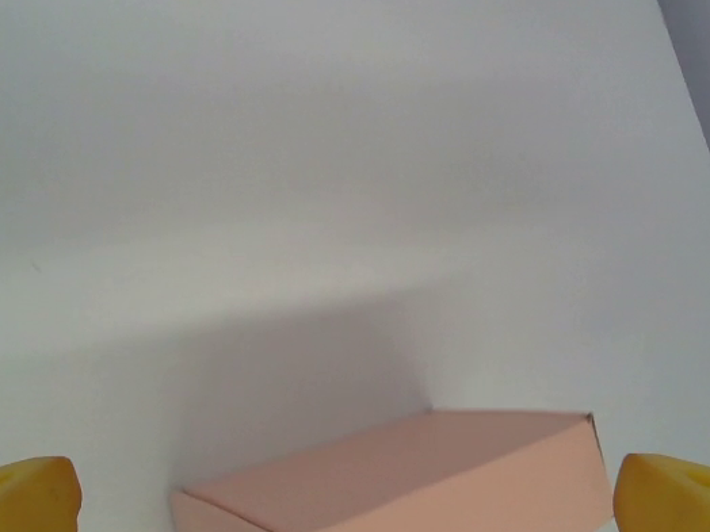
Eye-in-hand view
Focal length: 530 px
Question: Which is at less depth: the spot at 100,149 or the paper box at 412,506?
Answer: the paper box at 412,506

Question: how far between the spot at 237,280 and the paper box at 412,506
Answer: 14.0 cm

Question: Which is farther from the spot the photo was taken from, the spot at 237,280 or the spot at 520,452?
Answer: the spot at 237,280

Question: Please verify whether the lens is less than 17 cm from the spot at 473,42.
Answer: no

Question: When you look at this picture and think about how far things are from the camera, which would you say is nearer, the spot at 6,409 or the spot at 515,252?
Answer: the spot at 6,409

